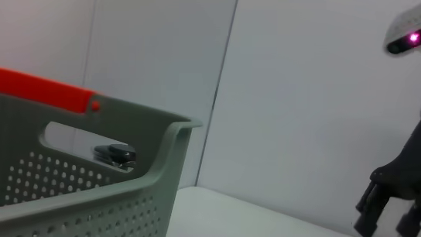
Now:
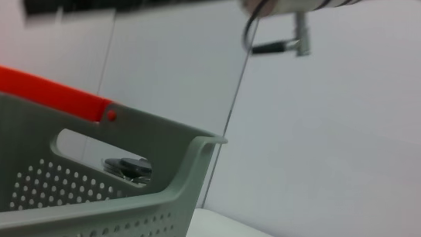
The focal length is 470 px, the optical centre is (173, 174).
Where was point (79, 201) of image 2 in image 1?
[70, 190]
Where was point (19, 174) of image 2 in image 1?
[12, 168]
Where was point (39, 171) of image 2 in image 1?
[30, 164]
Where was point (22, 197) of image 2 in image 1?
[16, 190]
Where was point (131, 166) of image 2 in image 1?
[120, 152]
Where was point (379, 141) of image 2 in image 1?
[362, 109]
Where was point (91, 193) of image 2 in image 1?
[81, 181]
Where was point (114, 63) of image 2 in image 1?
[96, 51]
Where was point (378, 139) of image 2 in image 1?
[361, 107]
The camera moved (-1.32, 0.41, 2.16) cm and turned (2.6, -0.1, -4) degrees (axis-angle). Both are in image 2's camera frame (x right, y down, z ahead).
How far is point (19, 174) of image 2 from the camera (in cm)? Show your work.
In image 1: (12, 168)
Lens distortion: small
Without the rotation = (12, 168) rotated by (-2.6, 0.1, 4) degrees = (13, 178)
Parallax in x = 13 - 19 = -6 px, too small to triangulate
Depth ≈ 44.9 cm
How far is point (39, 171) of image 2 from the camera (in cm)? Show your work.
In image 1: (30, 164)
Lens distortion: small
Without the rotation = (30, 164) rotated by (-2.6, 0.1, 4) degrees = (31, 175)
Parallax in x = 31 - 39 = -8 px, too small to triangulate
Depth ≈ 44.4 cm
